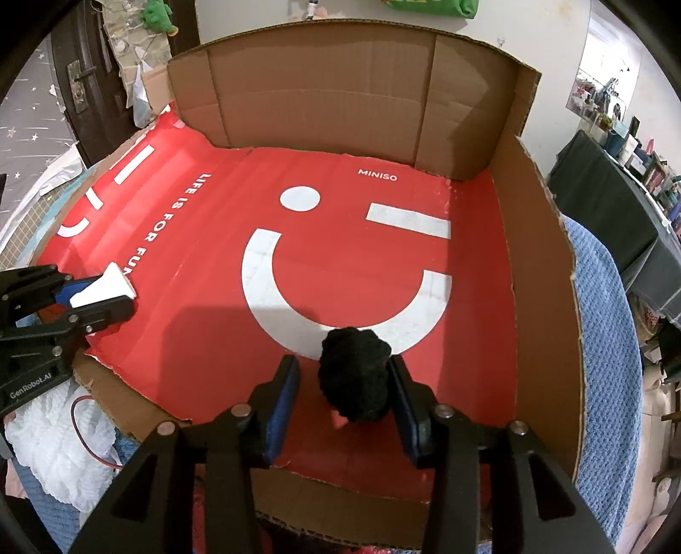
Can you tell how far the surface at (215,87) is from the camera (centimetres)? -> roughly 17.9 centimeters
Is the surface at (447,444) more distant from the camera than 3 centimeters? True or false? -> true
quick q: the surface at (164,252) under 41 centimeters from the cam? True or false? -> true
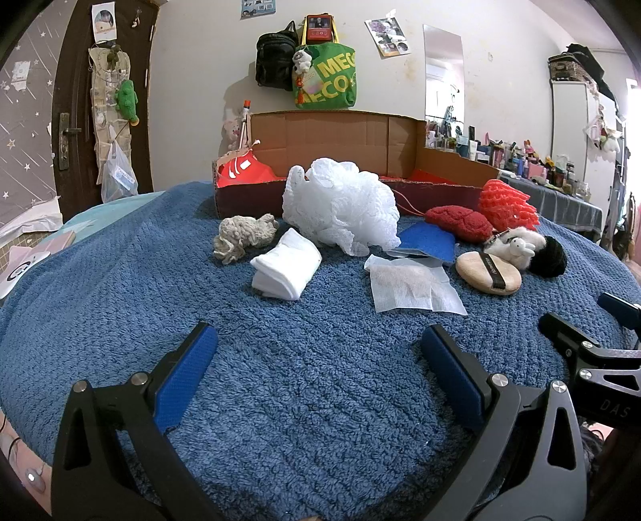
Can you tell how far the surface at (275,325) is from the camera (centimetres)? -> roughly 11.3 centimeters
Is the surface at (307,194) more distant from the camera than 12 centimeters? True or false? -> true
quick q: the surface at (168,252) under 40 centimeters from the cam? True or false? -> true
